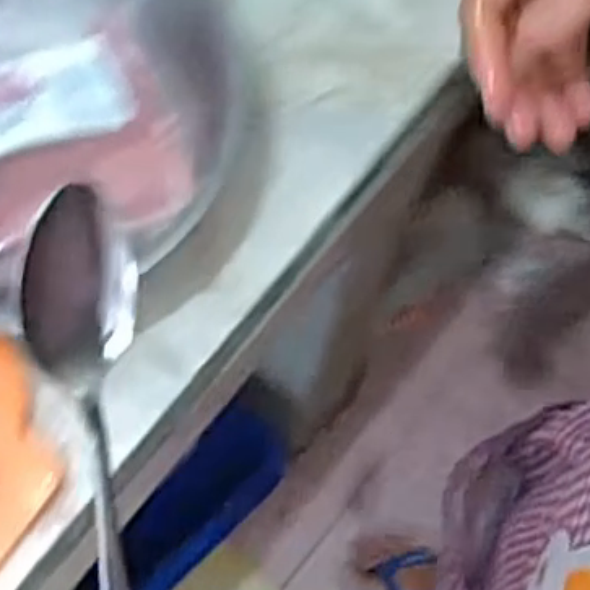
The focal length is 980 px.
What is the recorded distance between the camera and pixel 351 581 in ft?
4.156

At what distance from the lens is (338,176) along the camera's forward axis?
0.606 metres

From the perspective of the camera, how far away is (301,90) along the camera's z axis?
623 millimetres

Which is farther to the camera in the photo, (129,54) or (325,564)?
(325,564)

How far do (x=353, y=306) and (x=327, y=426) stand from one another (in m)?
0.302

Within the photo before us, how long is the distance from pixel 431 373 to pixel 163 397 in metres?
0.851

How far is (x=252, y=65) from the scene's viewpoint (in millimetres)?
620

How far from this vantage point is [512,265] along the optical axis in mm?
1434

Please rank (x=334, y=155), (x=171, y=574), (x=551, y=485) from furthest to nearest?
(x=171, y=574) → (x=334, y=155) → (x=551, y=485)

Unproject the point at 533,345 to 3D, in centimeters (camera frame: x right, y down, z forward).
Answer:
(33.2, 7.3, 141.1)

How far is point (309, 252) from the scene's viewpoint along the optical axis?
597mm

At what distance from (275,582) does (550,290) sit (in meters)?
0.568

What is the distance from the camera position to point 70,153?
1.820 ft

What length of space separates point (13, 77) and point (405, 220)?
560 mm

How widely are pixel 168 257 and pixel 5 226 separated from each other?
0.093 m

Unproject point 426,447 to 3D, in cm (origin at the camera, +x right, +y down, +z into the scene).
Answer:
(18.0, 21.2, 136.5)

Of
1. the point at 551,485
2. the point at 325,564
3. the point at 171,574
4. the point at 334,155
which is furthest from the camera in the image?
the point at 325,564

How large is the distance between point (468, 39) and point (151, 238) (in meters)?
0.230

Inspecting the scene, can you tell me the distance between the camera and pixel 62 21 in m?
0.614

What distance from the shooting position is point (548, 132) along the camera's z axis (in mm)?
417

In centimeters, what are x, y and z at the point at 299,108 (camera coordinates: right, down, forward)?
(0.2, -11.5, 61.9)

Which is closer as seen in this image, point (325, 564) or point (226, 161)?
point (226, 161)

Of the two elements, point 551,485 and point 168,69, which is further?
point 168,69
